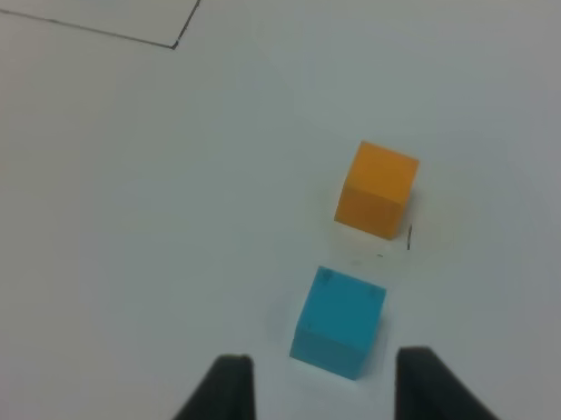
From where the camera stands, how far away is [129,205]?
43.7cm

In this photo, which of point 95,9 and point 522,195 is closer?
point 522,195

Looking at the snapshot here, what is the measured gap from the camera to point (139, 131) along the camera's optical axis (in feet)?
1.567

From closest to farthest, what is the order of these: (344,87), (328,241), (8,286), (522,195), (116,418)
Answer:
(116,418) → (8,286) → (328,241) → (522,195) → (344,87)

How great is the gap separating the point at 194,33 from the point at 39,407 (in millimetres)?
318

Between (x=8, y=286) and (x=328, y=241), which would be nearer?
(x=8, y=286)

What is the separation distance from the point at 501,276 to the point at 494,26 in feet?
0.886

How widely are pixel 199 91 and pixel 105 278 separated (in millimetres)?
173

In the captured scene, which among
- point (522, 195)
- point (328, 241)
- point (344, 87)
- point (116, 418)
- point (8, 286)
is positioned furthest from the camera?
point (344, 87)

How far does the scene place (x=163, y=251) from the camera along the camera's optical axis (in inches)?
16.47

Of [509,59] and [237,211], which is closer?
[237,211]

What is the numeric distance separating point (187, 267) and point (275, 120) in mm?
143

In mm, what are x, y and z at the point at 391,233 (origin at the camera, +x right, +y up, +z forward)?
(72, -16, 438)

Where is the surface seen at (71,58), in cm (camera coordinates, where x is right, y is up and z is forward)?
(-15.6, 11.3, 51.5)

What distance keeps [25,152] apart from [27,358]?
0.149 meters

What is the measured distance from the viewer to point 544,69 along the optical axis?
1.881 feet

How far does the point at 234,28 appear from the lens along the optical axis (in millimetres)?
560

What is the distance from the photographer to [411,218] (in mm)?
457

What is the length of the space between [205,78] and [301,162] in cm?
10.7

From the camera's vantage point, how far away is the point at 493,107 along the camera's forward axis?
53.7 centimetres

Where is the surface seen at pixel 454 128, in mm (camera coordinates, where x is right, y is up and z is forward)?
(133, 62, 516)

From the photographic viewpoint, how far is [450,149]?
502mm

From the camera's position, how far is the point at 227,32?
1.823 ft
